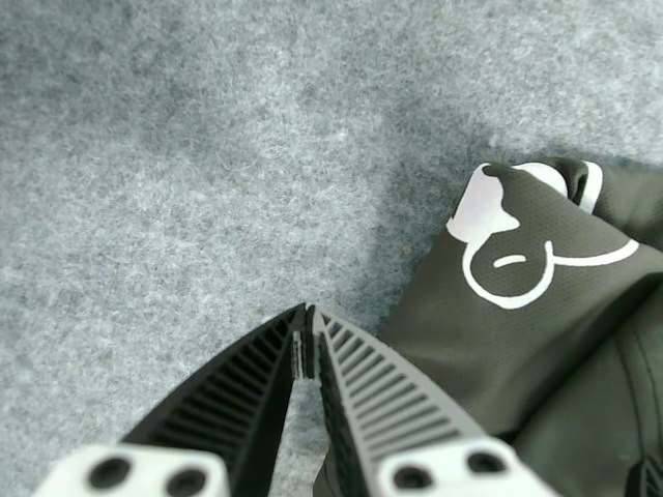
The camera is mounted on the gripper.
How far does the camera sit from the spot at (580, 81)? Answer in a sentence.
I'd say 16.7 centimetres.
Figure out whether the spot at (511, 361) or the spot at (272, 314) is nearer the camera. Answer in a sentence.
The closer one is the spot at (511, 361).
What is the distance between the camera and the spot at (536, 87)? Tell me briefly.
Depth: 16.7 centimetres.
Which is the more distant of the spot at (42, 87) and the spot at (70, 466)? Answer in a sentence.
It would be the spot at (42, 87).
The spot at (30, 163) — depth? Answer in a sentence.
The depth is 17.4 centimetres.
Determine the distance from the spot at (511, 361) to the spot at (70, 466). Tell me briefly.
About 13.8 centimetres apart.
